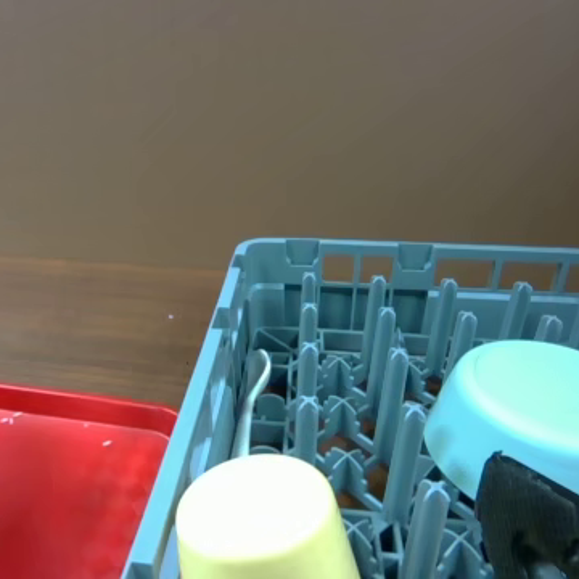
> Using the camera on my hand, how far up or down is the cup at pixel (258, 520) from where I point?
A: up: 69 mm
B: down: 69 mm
B
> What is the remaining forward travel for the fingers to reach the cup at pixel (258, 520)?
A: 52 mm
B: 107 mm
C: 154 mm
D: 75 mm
A
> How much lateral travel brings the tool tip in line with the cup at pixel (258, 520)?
Right: 9 mm
